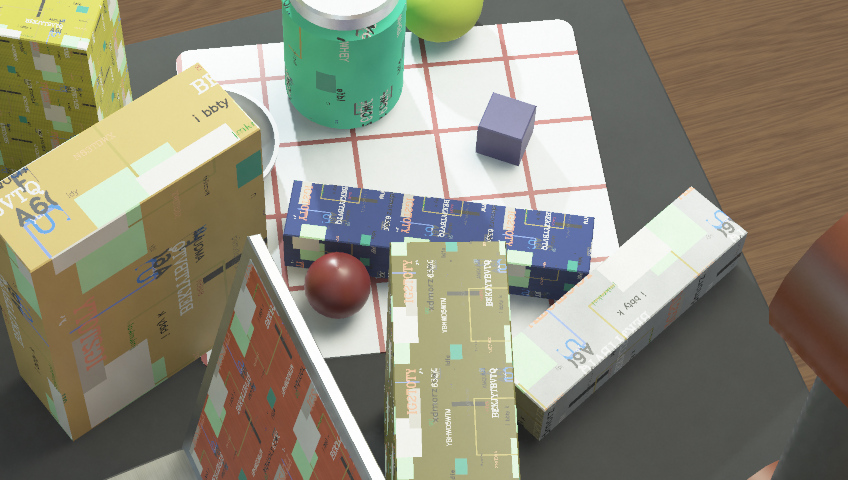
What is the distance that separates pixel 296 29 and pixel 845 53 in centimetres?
124.3

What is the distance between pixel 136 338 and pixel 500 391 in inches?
10.42

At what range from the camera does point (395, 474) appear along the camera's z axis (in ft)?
3.427

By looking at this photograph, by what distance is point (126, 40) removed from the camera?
239.0 cm

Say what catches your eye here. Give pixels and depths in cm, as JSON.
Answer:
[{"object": "cube", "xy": [505, 129], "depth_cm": 136.4}]

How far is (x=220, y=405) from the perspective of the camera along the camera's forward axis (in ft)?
3.872

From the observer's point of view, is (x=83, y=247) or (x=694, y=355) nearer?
(x=83, y=247)

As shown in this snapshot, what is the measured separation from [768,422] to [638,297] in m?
0.115

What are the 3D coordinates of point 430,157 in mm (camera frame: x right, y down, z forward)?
(4, -56, 1388)

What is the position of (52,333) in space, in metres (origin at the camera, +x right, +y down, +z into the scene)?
(-0.211, 0.053, 1.154)

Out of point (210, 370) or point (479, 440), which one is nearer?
point (479, 440)

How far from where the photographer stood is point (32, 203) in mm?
1116

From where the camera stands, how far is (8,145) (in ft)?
4.311

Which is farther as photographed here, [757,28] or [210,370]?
[757,28]

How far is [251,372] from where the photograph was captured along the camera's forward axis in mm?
1126

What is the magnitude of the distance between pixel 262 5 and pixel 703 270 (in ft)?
4.001

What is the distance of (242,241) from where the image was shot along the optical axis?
4.029 ft

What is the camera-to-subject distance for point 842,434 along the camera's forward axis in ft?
2.776
